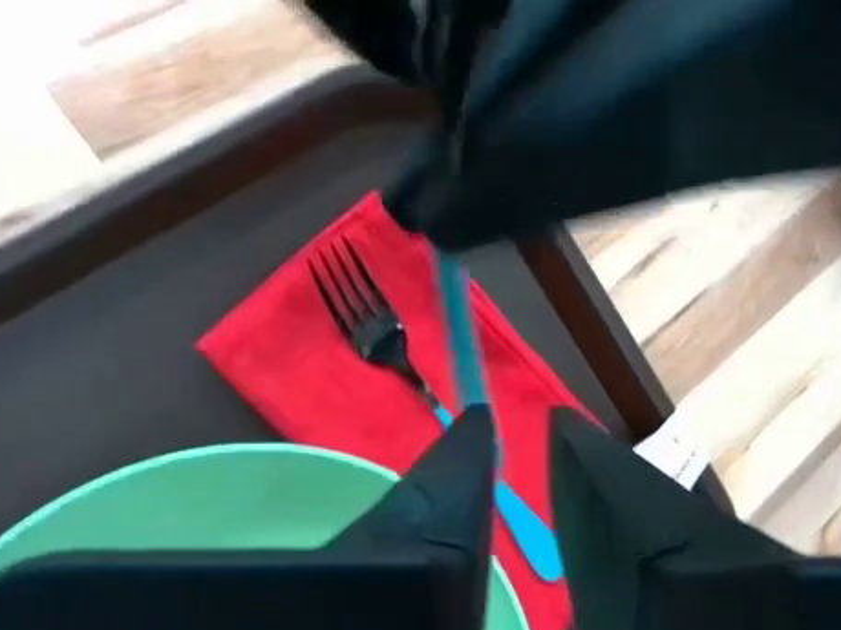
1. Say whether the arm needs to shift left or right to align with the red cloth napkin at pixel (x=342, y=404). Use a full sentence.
Measured against the claw, the red cloth napkin lies left.
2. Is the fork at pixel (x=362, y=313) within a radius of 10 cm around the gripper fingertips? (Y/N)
N
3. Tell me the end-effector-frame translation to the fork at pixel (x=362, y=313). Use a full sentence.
In gripper coordinates, the offset from the fingertips to the fork at pixel (x=362, y=313) is 6.3 cm left, 3.1 cm down and 16.9 cm forward.
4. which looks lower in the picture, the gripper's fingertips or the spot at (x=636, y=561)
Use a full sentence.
The spot at (x=636, y=561) is lower in the picture.
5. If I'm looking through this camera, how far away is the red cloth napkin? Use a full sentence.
In this image, the depth of the red cloth napkin is roughly 27.6 cm.
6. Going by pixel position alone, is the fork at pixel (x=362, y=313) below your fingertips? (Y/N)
N.
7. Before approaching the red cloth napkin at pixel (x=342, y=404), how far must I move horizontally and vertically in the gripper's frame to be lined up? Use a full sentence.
The alignment correction needed for the red cloth napkin at pixel (x=342, y=404) in the end effector's frame is 7.2 cm left and 7.0 cm down.
